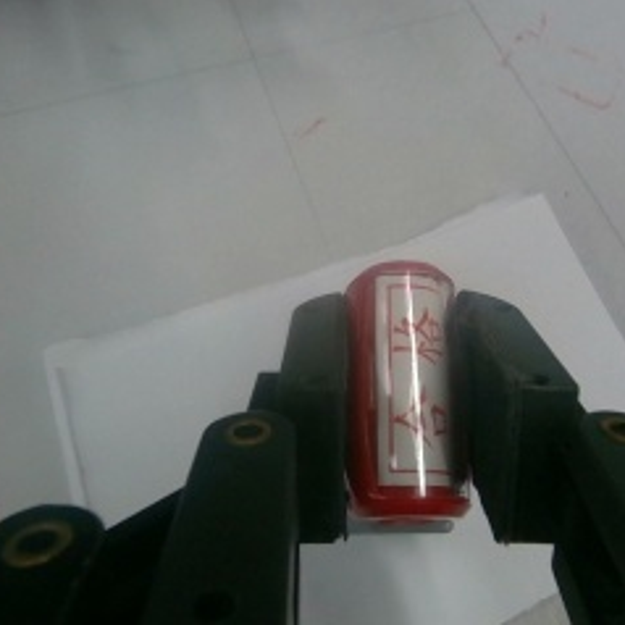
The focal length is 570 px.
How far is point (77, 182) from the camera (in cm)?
18.9
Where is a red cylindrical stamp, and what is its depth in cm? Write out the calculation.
Position in the image: (408, 471)
Edge pixels: (405, 263), (408, 518)
Size in the image = √((408 − 405)² + (518 − 263)²) = 255 px
Physical size ≈ 4.0 cm
Distance from the camera = focal length × physical size ÷ size in the image = 570 × 4.0 ÷ 255 = 8.9 cm
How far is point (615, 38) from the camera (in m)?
0.226
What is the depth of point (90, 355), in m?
0.162
